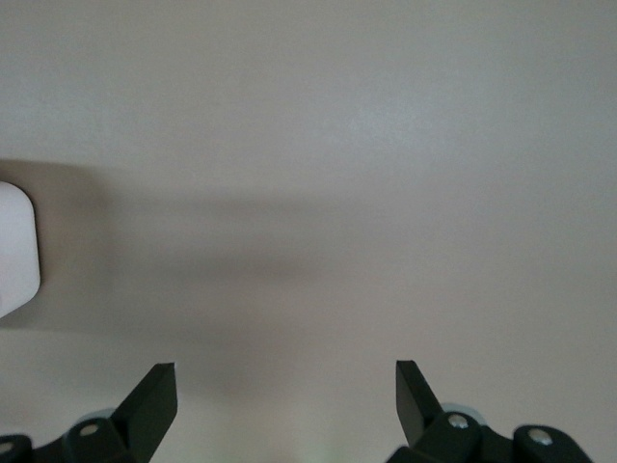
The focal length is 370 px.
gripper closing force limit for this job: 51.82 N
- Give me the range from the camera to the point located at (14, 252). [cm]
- 52.3 centimetres
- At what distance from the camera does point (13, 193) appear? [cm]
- 53.0 centimetres
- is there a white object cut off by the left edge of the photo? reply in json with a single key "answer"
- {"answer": "yes"}
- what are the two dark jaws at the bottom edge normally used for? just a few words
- gripping and holding things
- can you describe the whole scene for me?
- it's a mostly empty view of a plain, smooth greyish surface with soft light on it. a white object with rounded corners pokes in from the left and there are blurry shadows beside it. two black gripper fingers with visible screws come in from the bottom.
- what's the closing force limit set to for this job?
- the closing force limit is 51.82 N.
